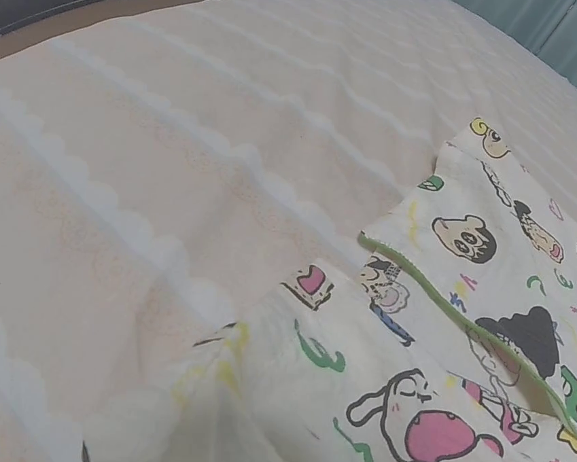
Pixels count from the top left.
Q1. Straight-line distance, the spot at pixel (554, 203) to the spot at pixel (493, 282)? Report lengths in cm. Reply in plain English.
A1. The spot at pixel (493, 282) lies at a distance from the spot at pixel (554, 203) of about 19.0 cm.

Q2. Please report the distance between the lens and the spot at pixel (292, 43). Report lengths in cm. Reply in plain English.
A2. The spot at pixel (292, 43) lies at roughly 39.4 cm from the camera.

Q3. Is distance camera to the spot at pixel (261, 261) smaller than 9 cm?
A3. No

